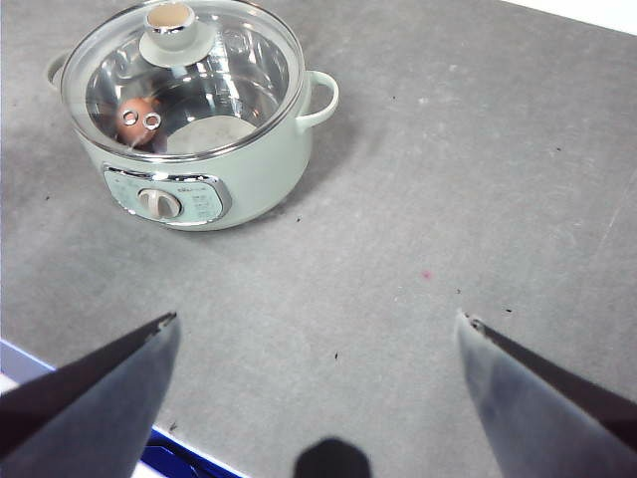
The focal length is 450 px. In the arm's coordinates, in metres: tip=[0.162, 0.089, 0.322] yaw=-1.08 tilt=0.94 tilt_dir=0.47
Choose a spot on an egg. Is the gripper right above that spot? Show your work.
Egg: pixel (135, 119)
Spot straight below the gripper: (314, 458)
Error right in the picture ≈ -0.203 m
Error up in the picture ≈ 0.324 m
Picture right, in the arm's axes = (cos(yaw), sin(yaw)) = (cos(-1.08), sin(-1.08)) = (0.471, -0.882)
Picture up, in the arm's axes = (-sin(yaw), cos(yaw)) = (0.882, 0.471)
Move = error right · picture right + error up · picture up = -0.203 · (0.471, -0.882) + 0.324 · (0.882, 0.471) = (0.190, 0.332) m
Target = tip + move = (0.162, 0.089) + (0.190, 0.332) = (0.352, 0.421) m
Distance to move = √(0.190² + 0.332²) = 0.383 m
Lined up (within 0.02 m)? 0.383 ≥ 0.02, so no
